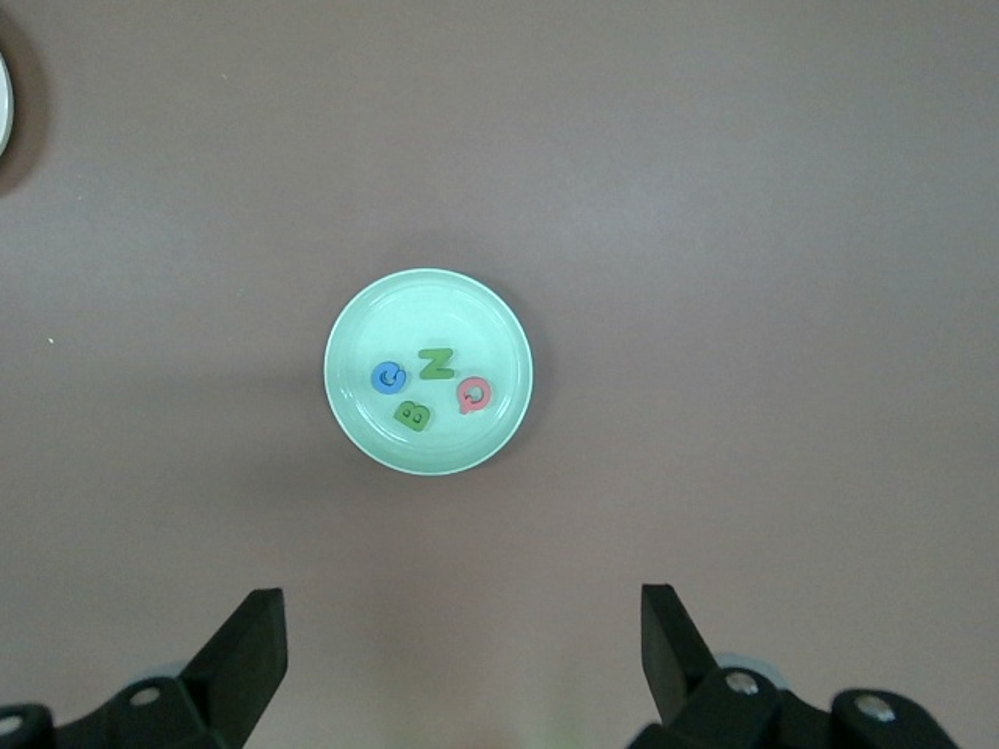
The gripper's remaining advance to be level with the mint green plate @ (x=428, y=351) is 43 cm.
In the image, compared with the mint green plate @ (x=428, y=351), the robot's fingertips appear lower.
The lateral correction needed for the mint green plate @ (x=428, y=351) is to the left.
